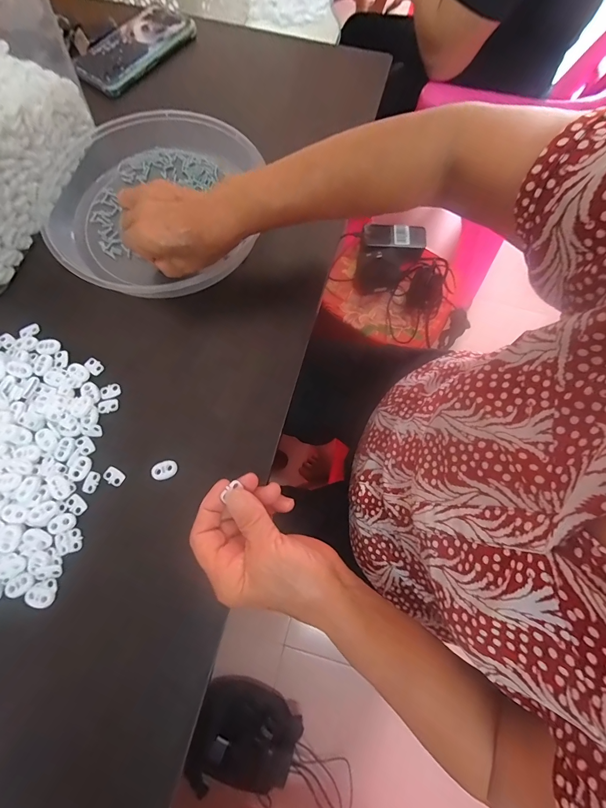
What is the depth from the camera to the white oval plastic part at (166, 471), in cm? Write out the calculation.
Edges: (150, 470), (177, 470)
True span parallel to the image plane ≈ 2.5 cm
Span in the image = 177 - 150 = 27 px
Focal length ≈ 350 px
Distance from the camera = focal length * true span / span in the image = 350 * 2.5 / 27 = 32.4 cm
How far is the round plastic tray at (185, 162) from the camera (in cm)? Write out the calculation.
Edges: (41, 234), (256, 236)
True span parallel to the image plane ≈ 23.5 cm
Span in the image = sqrt((256 - 41)^2 + (236 - 234)^2) = 215 px
Distance from the camera = focal length * true span / span in the image = 350 * 23.5 / 215 = 38.3 cm
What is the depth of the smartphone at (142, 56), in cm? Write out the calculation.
Edges: (88, 84), (180, 12)
True span parallel to the image plane ≈ 15.8 cm
Span in the image = sqrt((180 - 88)^2 + (84 - 12)^2) = 117 px
Distance from the camera = focal length * true span / span in the image = 350 * 15.8 / 117 = 47.3 cm
